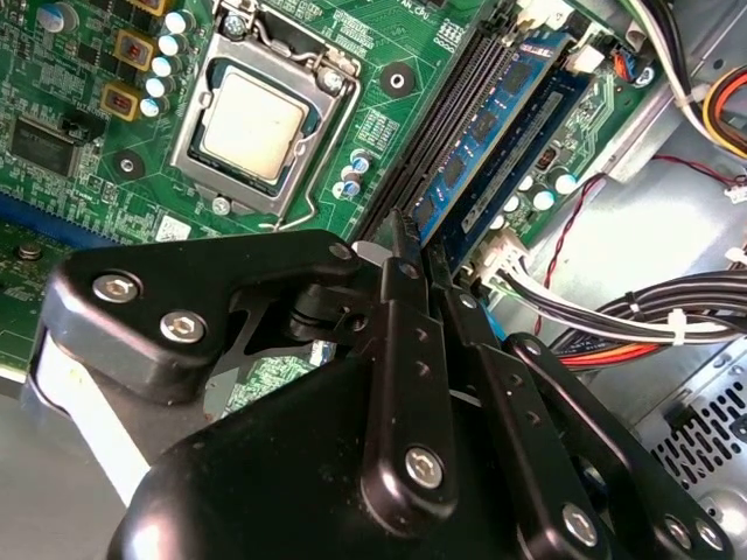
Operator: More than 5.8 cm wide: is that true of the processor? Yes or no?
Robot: No
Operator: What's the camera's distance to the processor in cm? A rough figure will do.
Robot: Relative to the camera, the processor sits at a depth of 16 cm.
